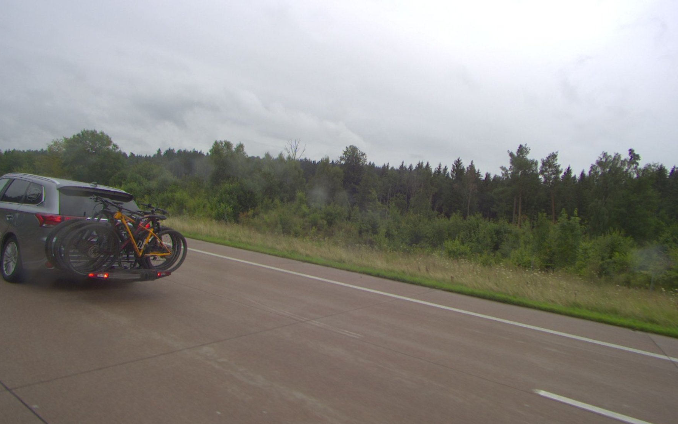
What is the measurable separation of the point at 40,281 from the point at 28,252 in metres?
0.87

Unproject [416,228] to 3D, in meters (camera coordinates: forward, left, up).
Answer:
(34.04, -7.10, -1.44)

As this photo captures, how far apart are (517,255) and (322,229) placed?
17990mm

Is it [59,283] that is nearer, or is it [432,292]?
[59,283]

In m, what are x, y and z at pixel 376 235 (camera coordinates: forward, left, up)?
(31.34, -3.15, -1.87)

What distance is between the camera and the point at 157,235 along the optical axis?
15.1 ft

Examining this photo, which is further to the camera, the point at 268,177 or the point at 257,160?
the point at 257,160

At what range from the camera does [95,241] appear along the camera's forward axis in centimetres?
467

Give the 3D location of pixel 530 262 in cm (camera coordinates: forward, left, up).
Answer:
(2485, -1289, -329)

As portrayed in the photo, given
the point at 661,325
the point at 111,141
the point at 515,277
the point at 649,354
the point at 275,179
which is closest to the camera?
the point at 649,354

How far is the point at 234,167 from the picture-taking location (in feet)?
224

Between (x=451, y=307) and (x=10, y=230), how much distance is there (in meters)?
8.29

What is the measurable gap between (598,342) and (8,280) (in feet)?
33.2

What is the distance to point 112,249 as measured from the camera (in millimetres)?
4449

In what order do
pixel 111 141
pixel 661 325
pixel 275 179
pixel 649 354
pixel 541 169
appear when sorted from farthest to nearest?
pixel 111 141
pixel 541 169
pixel 275 179
pixel 661 325
pixel 649 354

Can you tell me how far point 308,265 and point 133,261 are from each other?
958cm

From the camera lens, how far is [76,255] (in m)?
4.70

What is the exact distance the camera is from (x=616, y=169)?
202 ft

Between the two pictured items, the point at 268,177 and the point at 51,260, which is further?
the point at 268,177

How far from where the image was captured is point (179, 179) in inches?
2121

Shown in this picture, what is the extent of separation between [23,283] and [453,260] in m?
20.5

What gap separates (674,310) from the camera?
14.4 metres

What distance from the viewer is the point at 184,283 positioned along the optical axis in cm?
554
